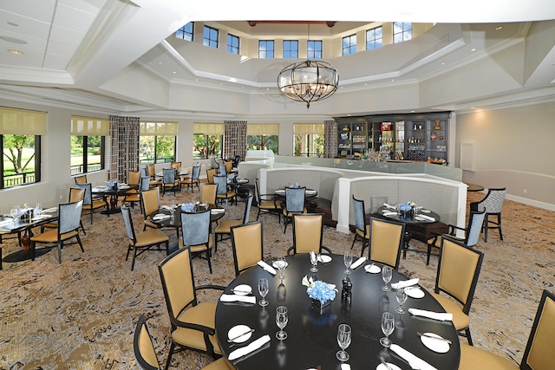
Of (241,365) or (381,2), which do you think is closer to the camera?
(241,365)

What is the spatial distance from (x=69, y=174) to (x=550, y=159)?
564 inches

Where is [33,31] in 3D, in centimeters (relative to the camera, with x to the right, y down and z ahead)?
(-288, -181, 350)

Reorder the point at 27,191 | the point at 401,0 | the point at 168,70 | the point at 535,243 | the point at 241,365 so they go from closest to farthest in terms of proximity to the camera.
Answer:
1. the point at 241,365
2. the point at 401,0
3. the point at 535,243
4. the point at 27,191
5. the point at 168,70

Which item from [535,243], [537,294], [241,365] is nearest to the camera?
[241,365]

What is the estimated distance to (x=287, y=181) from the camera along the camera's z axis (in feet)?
28.6

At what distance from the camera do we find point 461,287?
2699 millimetres

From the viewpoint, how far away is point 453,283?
9.24ft

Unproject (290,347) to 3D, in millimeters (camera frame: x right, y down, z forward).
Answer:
(76, 983, 1785)

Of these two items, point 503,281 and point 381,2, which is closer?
point 381,2

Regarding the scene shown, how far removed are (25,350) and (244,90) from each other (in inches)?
472

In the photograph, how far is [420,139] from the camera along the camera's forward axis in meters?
12.2

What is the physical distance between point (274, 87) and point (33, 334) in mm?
11442

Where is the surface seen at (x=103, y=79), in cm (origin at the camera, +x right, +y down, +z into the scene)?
(-325, -198, 554)

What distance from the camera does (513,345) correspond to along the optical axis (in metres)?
2.95

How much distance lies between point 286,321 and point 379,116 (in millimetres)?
12540

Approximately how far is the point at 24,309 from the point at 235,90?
11.1 m

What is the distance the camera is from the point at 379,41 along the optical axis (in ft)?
39.6

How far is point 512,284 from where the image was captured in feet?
13.9

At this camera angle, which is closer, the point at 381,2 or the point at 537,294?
the point at 381,2

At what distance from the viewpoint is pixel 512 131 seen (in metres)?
9.69

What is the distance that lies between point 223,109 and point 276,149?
4252mm

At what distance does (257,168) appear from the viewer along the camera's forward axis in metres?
10.3
